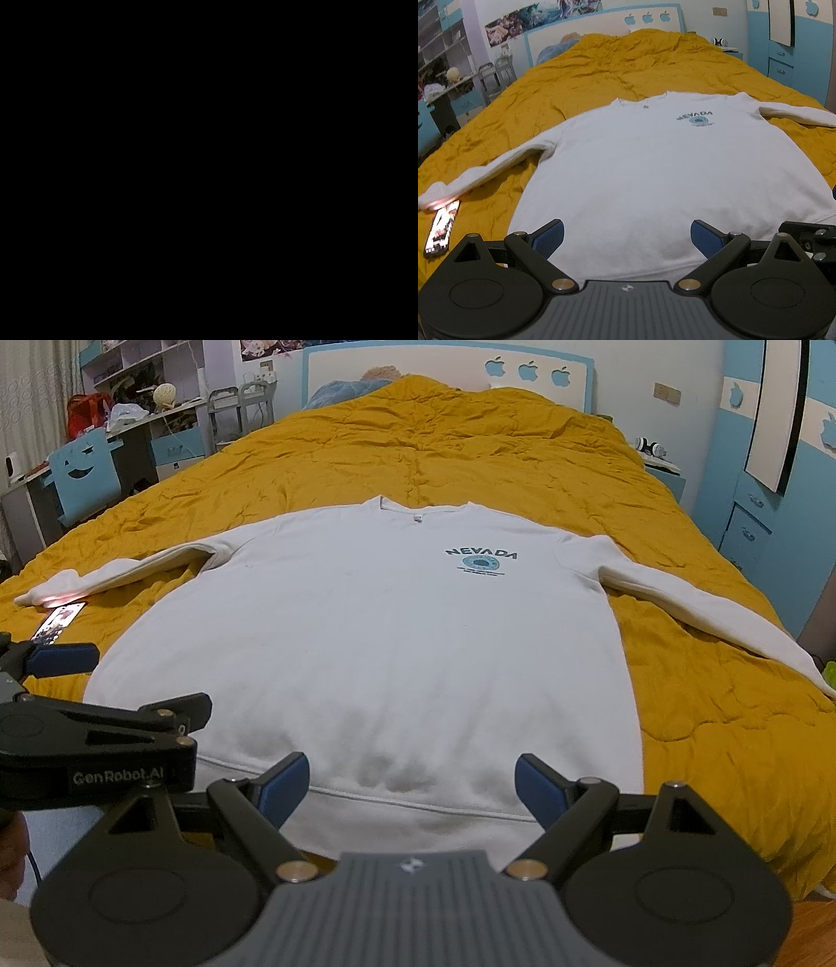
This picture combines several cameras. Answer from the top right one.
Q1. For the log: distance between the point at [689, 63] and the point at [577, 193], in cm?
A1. I'd say 104.3 cm.

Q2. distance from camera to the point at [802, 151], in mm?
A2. It's 295 mm away.

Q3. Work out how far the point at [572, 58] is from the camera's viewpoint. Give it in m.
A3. Approximately 1.441 m.

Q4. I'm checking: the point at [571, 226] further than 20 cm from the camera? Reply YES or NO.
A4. YES.

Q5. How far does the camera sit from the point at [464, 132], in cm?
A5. Roughly 78.7 cm from the viewpoint.

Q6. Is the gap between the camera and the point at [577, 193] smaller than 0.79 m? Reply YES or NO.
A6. YES.

